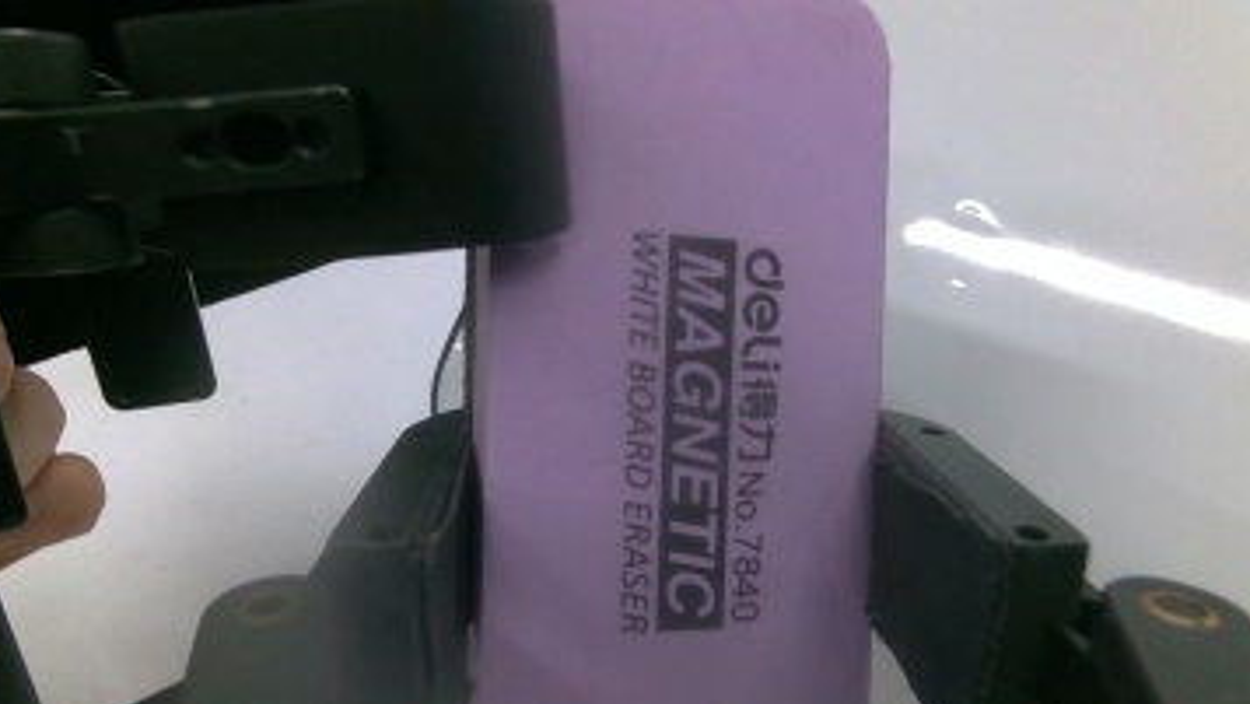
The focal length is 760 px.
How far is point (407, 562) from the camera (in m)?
0.06
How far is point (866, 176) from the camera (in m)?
0.08
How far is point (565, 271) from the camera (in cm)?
7.5
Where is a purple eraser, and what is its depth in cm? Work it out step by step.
Position in the image: (677, 380)
Endpoints: (478, 414), (874, 426)
Apparent span = √((874 − 478)² + (426 − 414)²) = 396 px
Actual span ≈ 4.3 cm
Depth = focal length × actual span ÷ apparent span = 760 × 4.3 ÷ 396 = 8.3 cm
